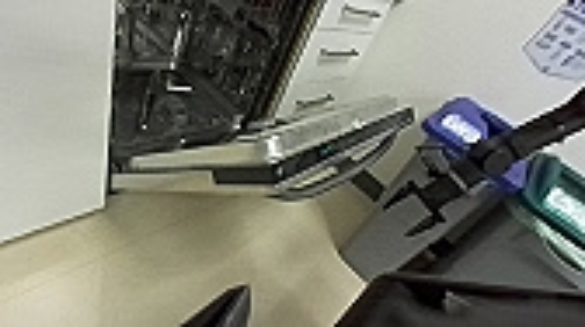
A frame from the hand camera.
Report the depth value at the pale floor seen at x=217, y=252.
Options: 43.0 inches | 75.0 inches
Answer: 43.0 inches
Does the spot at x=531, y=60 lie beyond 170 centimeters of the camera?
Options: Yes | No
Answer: No
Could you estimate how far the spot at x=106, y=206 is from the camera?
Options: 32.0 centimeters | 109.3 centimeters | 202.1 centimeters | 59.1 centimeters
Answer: 109.3 centimeters
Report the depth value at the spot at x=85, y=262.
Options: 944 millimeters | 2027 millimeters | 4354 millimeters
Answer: 944 millimeters
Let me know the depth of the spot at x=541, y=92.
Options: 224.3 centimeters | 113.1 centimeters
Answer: 113.1 centimeters
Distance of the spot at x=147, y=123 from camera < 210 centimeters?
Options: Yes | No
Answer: Yes
